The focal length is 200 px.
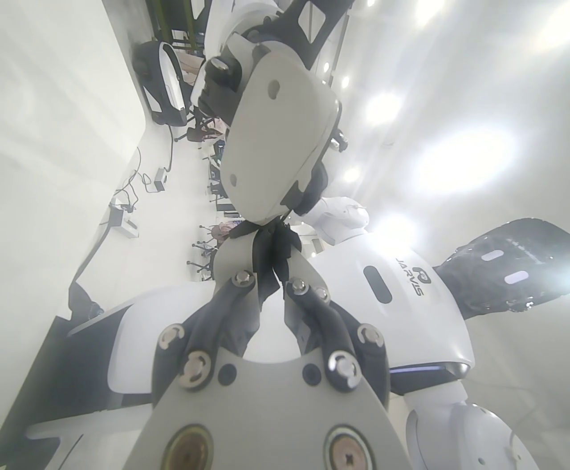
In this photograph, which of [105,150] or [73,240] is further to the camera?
[105,150]

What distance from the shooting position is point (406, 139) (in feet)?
18.245

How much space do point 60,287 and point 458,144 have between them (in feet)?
21.431

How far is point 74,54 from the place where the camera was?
12.53 inches

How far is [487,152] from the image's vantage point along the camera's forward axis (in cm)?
408.3

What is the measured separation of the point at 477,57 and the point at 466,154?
6.137ft

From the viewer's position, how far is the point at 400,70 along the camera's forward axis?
16.960 feet

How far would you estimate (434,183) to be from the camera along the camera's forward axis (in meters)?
5.092

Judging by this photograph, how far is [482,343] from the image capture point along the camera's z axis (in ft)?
11.583

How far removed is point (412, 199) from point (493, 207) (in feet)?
5.658

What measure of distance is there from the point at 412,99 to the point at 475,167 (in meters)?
2.379

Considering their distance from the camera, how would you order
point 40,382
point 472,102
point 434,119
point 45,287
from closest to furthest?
point 45,287
point 40,382
point 472,102
point 434,119

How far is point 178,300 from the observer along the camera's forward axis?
0.380m

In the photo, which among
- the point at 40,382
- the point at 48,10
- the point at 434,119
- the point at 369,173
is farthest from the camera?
the point at 369,173

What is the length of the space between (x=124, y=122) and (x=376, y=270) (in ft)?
2.057

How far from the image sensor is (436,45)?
4.556m

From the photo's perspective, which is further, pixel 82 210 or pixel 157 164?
pixel 157 164

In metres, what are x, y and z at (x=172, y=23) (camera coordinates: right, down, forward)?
(-1.105, -2.285, 2.157)

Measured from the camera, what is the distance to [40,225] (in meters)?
0.245

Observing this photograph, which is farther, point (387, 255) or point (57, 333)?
point (57, 333)

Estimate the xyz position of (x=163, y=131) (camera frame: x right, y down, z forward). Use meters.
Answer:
(-1.388, -1.282, 2.483)

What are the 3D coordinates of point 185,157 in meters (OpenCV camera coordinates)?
(-1.547, -1.328, 3.478)

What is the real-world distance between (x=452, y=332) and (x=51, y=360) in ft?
2.539
